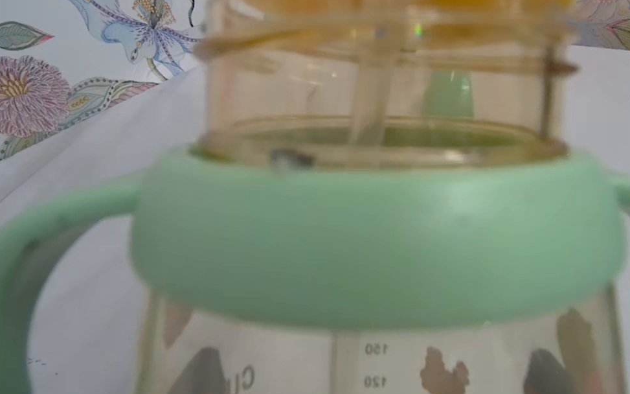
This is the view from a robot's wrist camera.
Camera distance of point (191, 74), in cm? 59.7 cm.
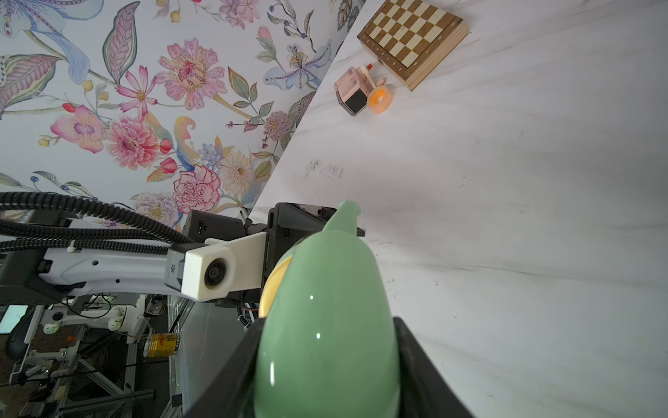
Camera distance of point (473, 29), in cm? 40.1 cm.
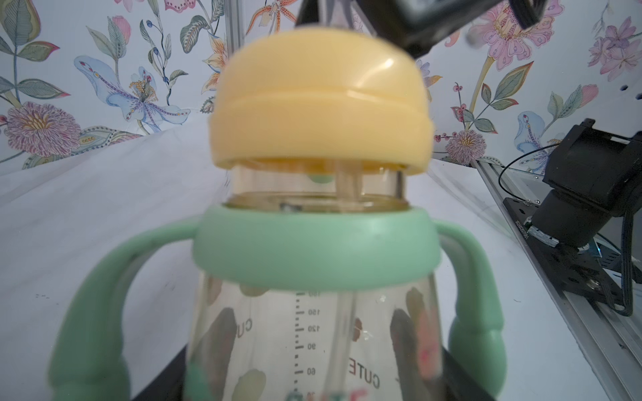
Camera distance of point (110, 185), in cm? 32.0 cm.
